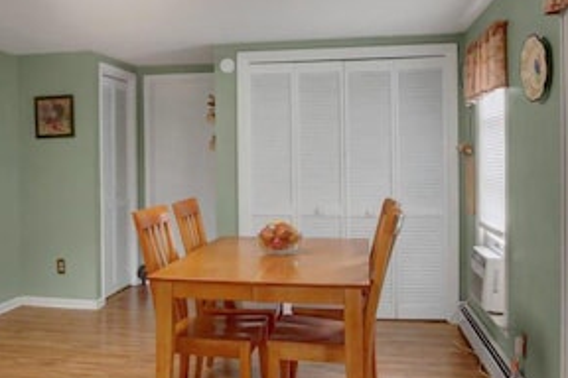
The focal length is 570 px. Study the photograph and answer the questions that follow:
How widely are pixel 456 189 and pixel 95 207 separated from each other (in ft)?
9.87

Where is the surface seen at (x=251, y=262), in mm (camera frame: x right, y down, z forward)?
(-185, 377, 2953)

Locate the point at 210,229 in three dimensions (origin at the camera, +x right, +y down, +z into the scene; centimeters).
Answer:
(-78, 40, 575)

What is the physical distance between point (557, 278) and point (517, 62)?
1145 millimetres

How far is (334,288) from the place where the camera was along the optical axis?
8.20 feet

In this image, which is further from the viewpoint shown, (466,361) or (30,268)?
(30,268)

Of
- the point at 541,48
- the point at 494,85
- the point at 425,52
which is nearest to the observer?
the point at 541,48

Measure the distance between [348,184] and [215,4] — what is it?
189 centimetres

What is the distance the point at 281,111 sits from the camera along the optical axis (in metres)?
4.65

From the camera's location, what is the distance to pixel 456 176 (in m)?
4.58

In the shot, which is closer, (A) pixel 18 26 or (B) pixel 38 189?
(A) pixel 18 26

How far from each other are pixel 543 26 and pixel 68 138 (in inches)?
149

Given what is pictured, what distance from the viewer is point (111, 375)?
3405mm

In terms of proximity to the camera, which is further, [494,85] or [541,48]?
[494,85]

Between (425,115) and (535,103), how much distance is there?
72.6 inches

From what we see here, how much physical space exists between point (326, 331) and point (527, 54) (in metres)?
1.62

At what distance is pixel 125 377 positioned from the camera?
338 centimetres

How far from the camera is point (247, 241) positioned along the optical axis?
3783 mm

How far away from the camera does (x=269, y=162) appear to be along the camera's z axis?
4.69 metres

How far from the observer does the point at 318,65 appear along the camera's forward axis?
4.60 metres

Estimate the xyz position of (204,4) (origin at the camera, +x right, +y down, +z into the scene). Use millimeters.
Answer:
(-509, -1150, 3419)

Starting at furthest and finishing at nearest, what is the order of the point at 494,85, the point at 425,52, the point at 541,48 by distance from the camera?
the point at 425,52 > the point at 494,85 > the point at 541,48

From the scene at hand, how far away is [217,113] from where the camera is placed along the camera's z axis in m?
4.68
